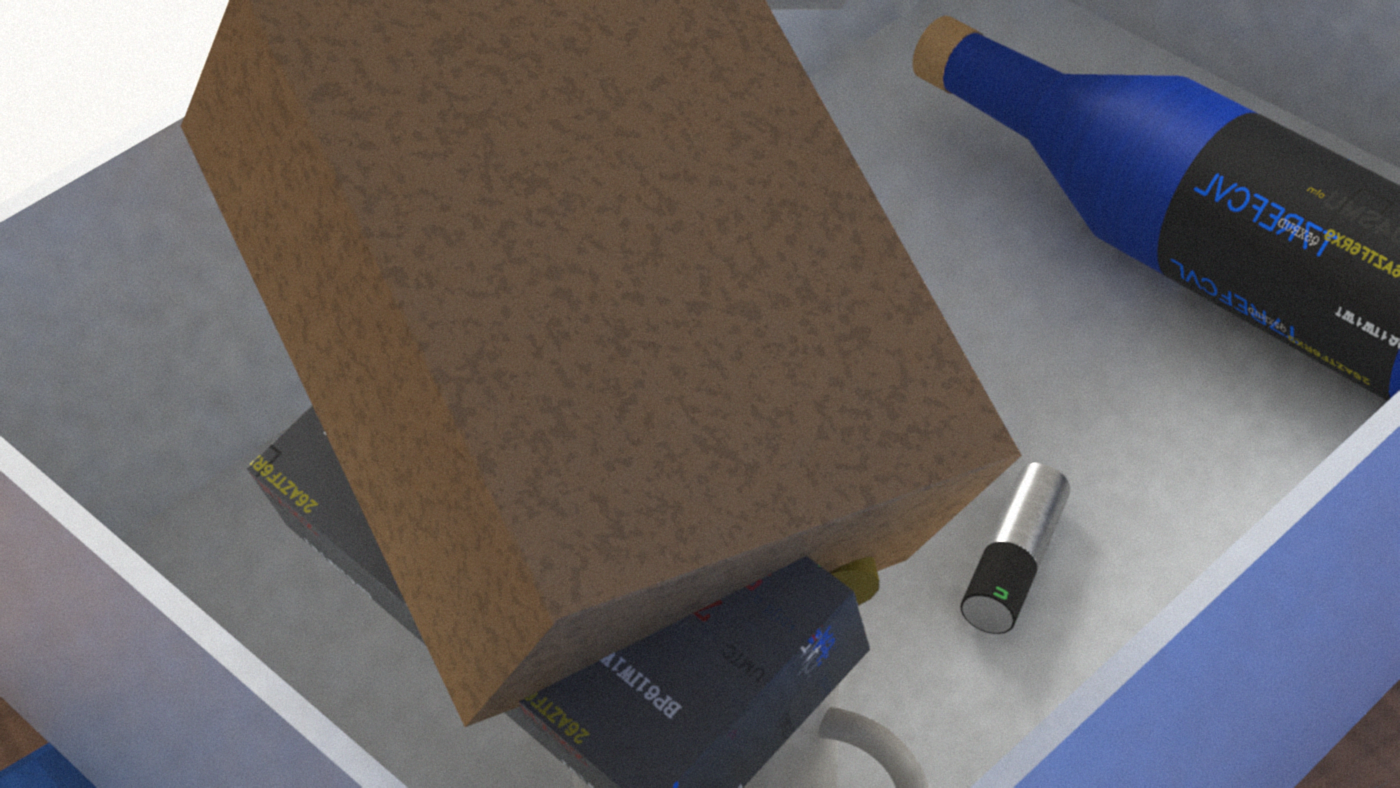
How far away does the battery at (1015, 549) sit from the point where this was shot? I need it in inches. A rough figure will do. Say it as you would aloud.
Thirty-five inches

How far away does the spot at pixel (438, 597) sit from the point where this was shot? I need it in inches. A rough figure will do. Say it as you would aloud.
Twenty-seven inches

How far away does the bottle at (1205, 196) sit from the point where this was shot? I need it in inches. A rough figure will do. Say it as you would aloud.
Thirty-eight inches

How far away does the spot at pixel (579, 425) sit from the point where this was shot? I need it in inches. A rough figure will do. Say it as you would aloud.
Twenty-six inches

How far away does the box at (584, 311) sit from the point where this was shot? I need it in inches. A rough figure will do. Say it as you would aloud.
Twenty-seven inches

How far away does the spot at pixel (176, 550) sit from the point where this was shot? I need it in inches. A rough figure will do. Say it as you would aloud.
Thirty-seven inches

